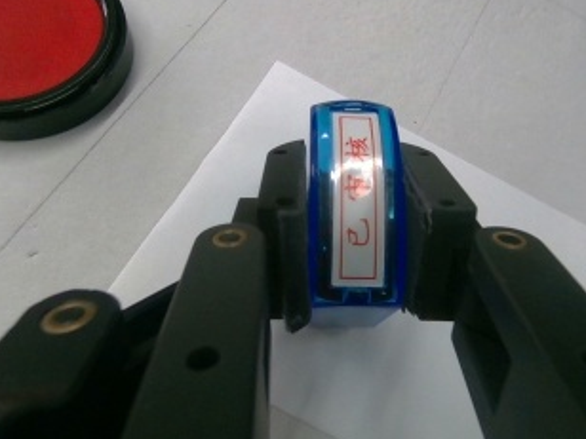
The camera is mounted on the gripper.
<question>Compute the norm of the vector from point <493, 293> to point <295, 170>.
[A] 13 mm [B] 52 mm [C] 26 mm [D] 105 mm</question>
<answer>[B]</answer>
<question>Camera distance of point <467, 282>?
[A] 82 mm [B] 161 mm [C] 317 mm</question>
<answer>[A]</answer>
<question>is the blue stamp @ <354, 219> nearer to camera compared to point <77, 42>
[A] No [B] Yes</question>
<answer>[B]</answer>
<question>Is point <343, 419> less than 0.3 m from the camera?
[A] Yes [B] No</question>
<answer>[A]</answer>
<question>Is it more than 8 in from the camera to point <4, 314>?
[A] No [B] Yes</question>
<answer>[A]</answer>
